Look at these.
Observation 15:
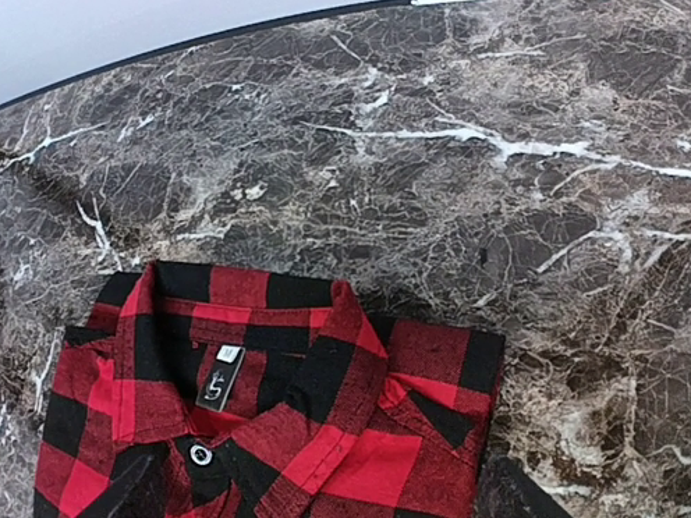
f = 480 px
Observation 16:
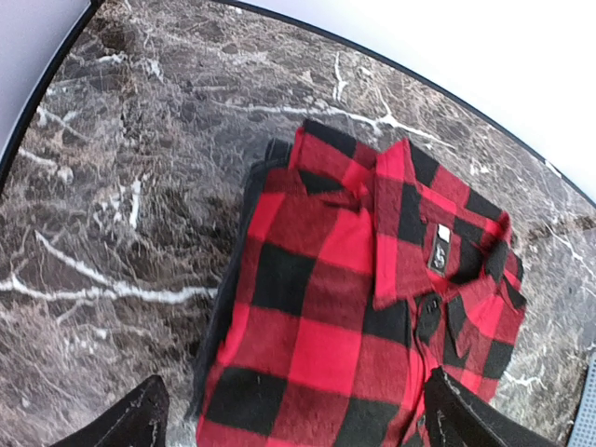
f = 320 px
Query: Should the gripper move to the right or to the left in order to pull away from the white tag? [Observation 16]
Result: Left.
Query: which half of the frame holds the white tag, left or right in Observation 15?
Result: Left.
